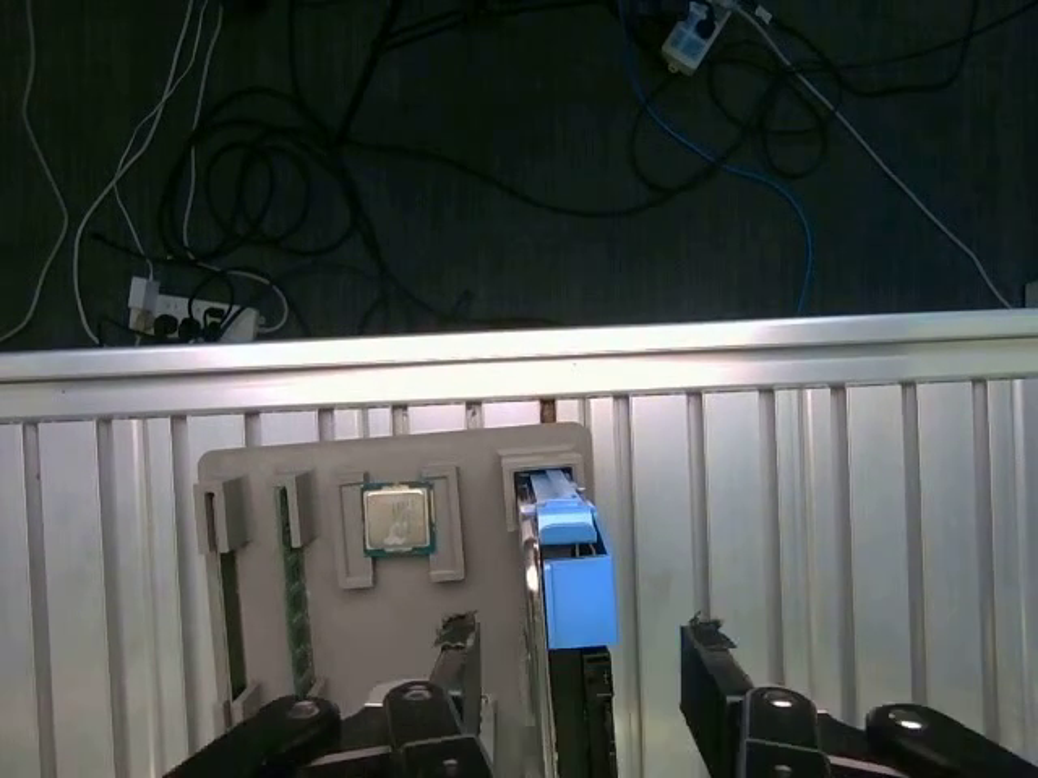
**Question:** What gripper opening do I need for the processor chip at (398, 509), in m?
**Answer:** Just about 0.035 m.

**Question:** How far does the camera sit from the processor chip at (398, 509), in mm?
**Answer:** About 324 mm.

